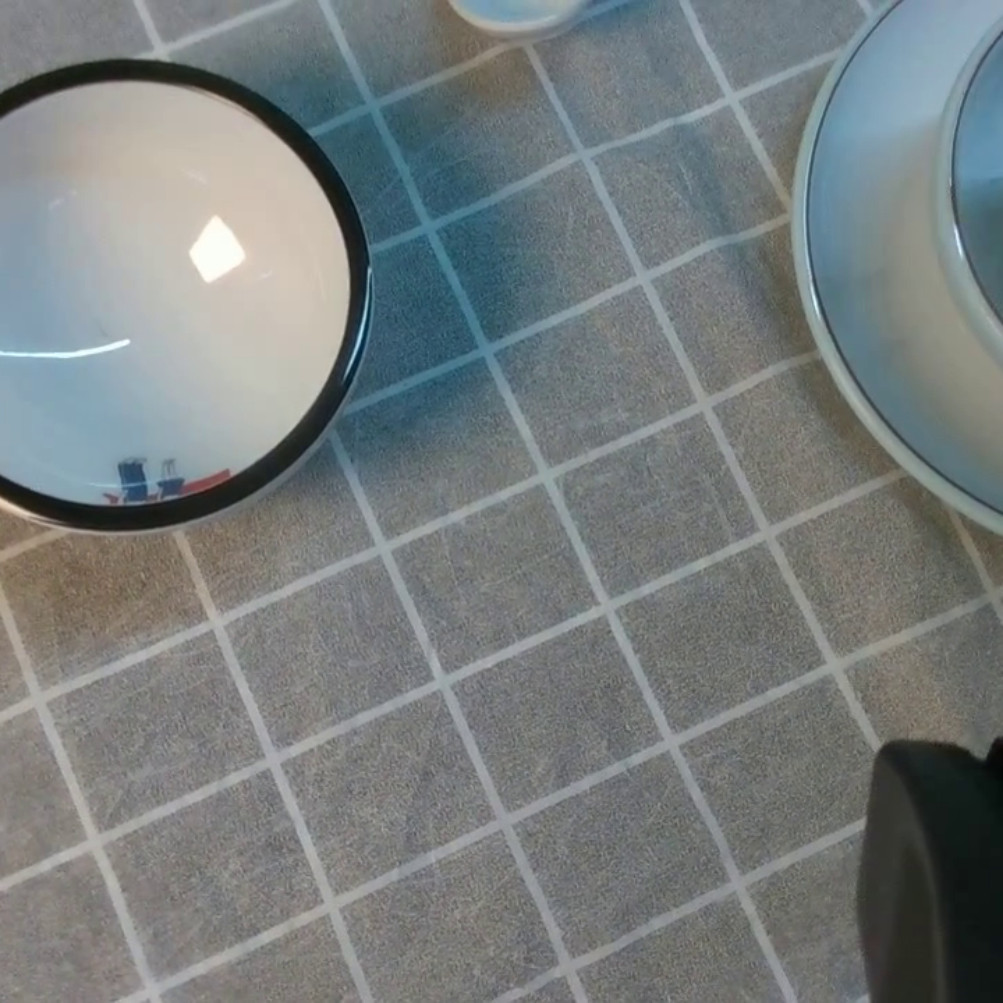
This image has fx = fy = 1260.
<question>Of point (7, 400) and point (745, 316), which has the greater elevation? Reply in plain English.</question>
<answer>The one that's higher is point (7, 400).</answer>
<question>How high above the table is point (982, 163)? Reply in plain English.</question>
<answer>Measured up from the table, point (982, 163) is at 3.7 cm.</answer>
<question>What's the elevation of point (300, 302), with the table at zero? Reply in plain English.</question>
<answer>Point (300, 302) is 4.0 cm above the table.</answer>
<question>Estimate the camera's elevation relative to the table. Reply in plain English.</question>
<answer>The camera is 33.1 cm above the table.</answer>
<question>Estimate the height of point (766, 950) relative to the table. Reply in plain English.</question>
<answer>Measured up from the table, point (766, 950) is at 0.0 cm.</answer>
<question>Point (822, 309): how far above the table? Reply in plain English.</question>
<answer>Relative to the table, the height of point (822, 309) is 1.6 cm.</answer>
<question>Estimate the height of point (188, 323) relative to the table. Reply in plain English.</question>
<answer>Measured up from the table, point (188, 323) is at 2.2 cm.</answer>
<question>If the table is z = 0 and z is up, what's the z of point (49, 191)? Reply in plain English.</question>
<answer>Point (49, 191) is 3.6 cm above the table.</answer>
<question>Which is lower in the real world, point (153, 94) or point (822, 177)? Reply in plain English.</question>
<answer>The one that's lower is point (822, 177).</answer>
